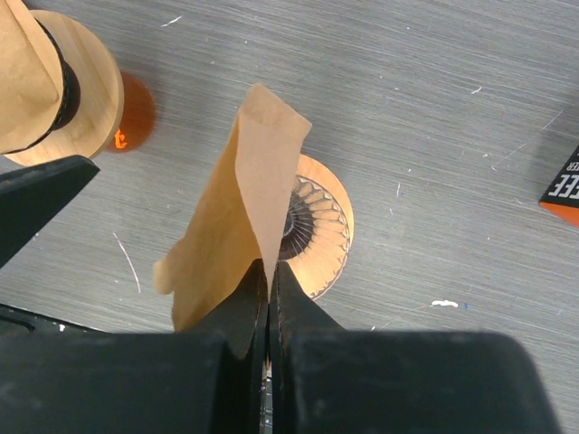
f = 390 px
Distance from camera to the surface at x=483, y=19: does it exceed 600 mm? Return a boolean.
False
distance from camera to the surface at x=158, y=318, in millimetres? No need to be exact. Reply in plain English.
About 472 mm.
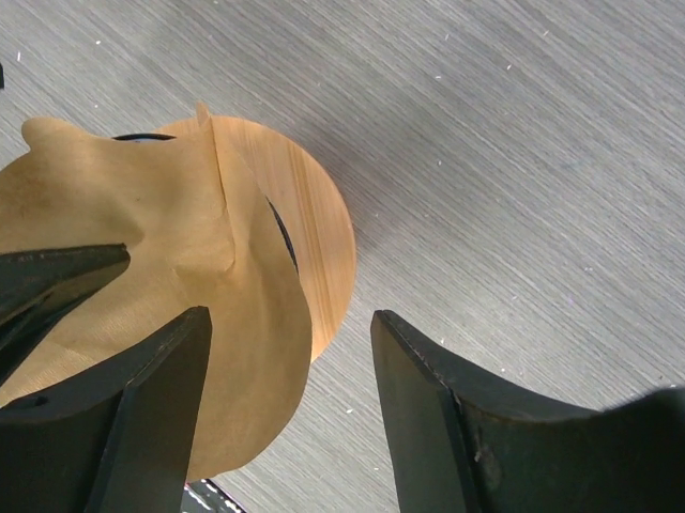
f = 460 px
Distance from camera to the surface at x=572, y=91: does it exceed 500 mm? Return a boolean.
False
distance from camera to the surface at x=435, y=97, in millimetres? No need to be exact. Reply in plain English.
About 306 mm.
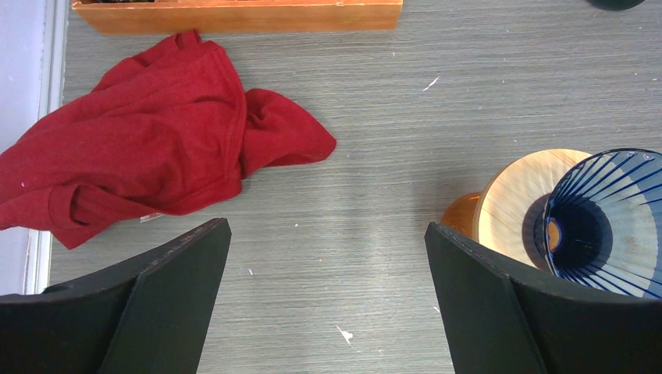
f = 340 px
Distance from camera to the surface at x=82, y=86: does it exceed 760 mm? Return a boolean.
False
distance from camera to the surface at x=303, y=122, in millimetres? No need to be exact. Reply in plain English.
About 339 mm.
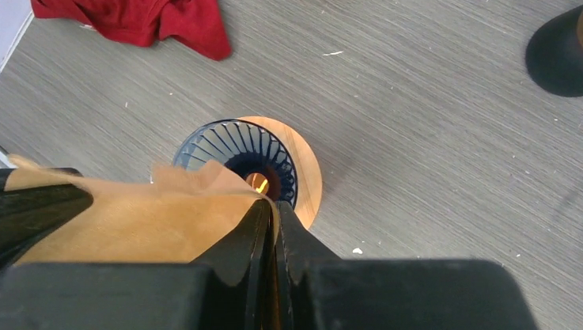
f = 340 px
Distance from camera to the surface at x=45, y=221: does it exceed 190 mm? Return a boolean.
False
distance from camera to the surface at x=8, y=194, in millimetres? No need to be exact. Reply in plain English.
About 110 mm.
